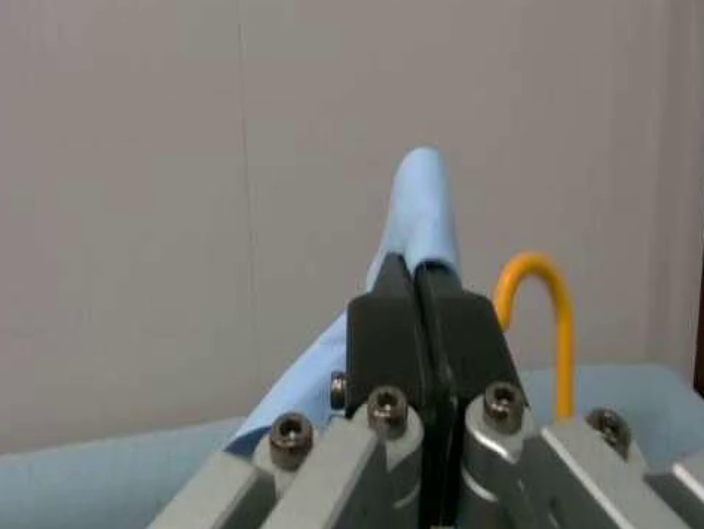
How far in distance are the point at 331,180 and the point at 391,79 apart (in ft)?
0.460

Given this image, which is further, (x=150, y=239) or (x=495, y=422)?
(x=150, y=239)

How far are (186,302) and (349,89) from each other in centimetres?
33.4

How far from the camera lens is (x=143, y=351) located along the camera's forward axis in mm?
715

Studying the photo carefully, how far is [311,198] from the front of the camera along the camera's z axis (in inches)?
28.33

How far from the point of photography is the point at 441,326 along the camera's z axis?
0.403 feet

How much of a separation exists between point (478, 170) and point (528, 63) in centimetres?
14.5

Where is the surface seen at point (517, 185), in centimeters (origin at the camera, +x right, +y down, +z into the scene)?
(26.6, -9.5, 77.0)

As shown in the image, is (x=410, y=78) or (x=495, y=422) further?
(x=410, y=78)

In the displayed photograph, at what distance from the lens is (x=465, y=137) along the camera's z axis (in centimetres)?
74.3

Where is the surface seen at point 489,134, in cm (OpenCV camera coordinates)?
(21.4, -15.1, 75.0)

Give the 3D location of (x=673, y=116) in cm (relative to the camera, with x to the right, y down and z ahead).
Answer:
(54.1, -18.6, 79.9)

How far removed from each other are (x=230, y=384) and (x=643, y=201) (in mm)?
723

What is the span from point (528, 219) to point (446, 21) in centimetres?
26.7

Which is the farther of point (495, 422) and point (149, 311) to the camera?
point (149, 311)

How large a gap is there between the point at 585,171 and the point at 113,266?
2.447 ft

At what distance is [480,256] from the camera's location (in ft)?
2.532

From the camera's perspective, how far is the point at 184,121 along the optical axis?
2.266ft

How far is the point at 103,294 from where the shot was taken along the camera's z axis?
27.62 inches

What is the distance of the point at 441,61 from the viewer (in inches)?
28.31

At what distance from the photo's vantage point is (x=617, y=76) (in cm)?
78.2
